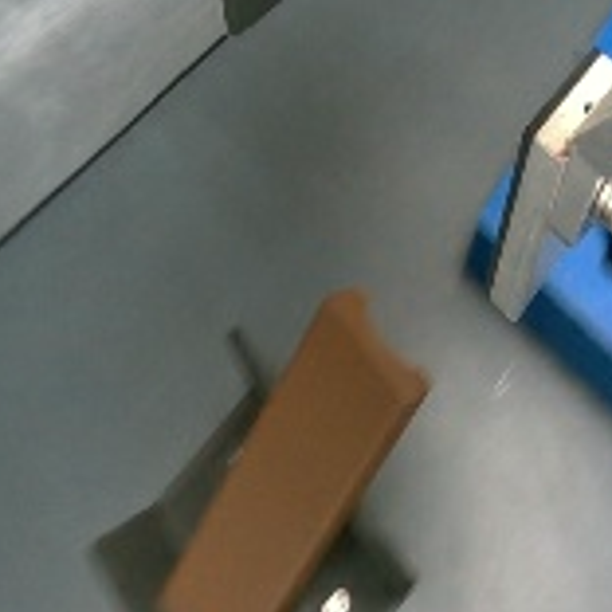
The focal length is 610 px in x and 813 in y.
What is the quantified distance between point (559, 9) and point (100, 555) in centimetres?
39.4

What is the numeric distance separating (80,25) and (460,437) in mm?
308

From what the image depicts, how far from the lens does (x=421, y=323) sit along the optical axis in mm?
367

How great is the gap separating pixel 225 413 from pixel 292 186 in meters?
0.12

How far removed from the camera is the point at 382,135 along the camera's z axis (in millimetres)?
405

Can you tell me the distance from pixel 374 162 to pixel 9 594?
0.928 ft

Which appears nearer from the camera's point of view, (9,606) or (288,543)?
(288,543)

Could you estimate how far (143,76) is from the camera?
1.370 feet

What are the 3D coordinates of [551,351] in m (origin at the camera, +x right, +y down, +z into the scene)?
(0.144, 0.020, 0.353)

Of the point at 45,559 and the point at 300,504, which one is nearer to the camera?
the point at 300,504

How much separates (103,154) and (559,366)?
1.024ft

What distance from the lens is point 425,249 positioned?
0.38 metres

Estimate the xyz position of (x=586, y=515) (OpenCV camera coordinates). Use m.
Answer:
(0.152, 0.085, 0.328)

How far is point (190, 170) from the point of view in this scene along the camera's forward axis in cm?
41.1

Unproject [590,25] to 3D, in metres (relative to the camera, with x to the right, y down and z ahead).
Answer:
(0.203, -0.150, 0.414)

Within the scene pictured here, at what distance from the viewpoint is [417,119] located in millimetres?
406

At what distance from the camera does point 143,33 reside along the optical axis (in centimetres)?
41.2

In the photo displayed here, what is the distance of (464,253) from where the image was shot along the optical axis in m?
0.38

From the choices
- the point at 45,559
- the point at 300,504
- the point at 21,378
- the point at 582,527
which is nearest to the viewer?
the point at 300,504

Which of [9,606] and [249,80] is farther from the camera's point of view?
[249,80]

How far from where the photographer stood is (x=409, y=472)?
344mm

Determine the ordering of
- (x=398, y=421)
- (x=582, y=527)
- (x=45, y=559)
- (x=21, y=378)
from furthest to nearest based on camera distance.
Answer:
1. (x=21, y=378)
2. (x=45, y=559)
3. (x=582, y=527)
4. (x=398, y=421)

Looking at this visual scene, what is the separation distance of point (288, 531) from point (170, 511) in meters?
0.10
